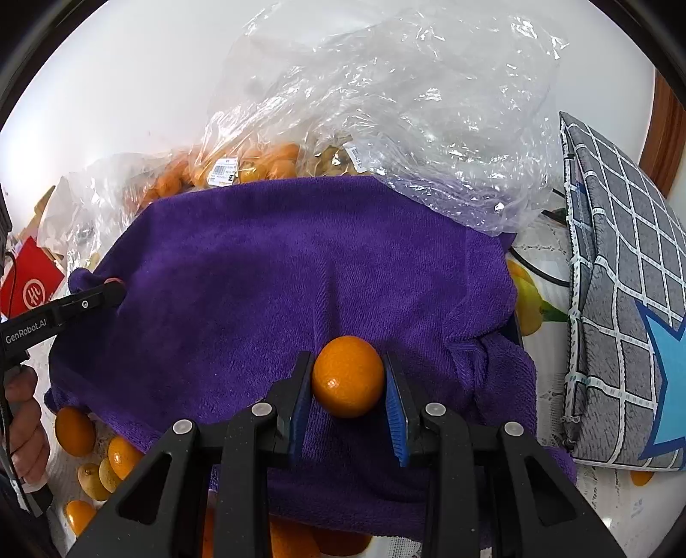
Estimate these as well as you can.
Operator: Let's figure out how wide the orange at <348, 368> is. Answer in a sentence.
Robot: The estimated width of the orange at <348, 368> is 0.031 m.
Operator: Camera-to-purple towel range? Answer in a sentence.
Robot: The distance from the camera to the purple towel is 0.180 m.
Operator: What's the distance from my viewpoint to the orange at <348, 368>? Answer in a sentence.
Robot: From the lens, the orange at <348, 368> is about 0.100 m away.
